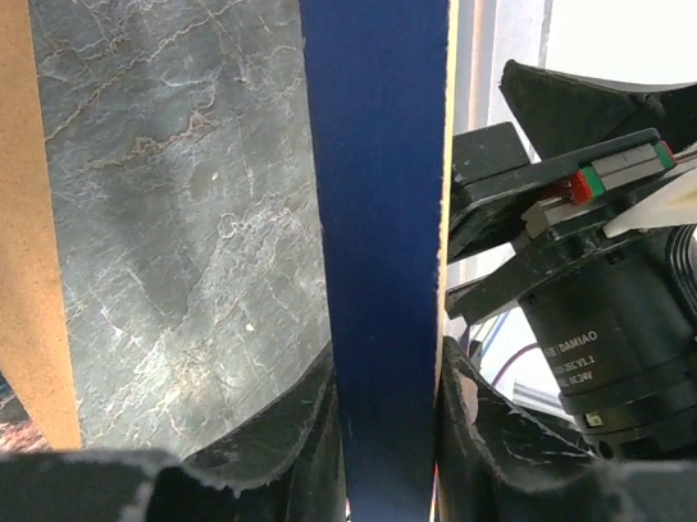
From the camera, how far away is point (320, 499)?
0.09 metres

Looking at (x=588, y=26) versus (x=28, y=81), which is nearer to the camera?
(x=28, y=81)

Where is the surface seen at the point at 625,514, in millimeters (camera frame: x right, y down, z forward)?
(17, 15, 31)

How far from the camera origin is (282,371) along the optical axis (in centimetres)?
28.9

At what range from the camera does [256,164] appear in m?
0.23

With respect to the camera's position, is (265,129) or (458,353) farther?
(265,129)

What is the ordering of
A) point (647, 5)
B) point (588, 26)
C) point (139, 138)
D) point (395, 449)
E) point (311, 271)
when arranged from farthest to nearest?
point (588, 26)
point (647, 5)
point (311, 271)
point (139, 138)
point (395, 449)

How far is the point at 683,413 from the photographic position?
0.16 meters

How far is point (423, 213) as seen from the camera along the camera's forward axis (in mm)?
82

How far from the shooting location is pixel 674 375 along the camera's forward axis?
164 millimetres

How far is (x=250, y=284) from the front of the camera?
0.25m

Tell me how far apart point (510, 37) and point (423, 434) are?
0.43 metres

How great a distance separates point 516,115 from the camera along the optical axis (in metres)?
0.25

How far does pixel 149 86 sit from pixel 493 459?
161mm

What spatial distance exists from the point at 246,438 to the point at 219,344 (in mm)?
165

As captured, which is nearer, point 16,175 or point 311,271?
point 16,175

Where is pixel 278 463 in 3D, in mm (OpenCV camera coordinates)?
(-9, 25, 69)

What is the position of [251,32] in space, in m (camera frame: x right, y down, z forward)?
(-0.035, -0.085, 0.212)

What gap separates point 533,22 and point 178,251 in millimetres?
424

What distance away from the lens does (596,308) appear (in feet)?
0.56

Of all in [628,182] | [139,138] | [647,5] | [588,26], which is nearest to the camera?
[628,182]

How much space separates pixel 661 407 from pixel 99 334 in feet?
0.60

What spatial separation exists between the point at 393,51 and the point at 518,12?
44.6 cm
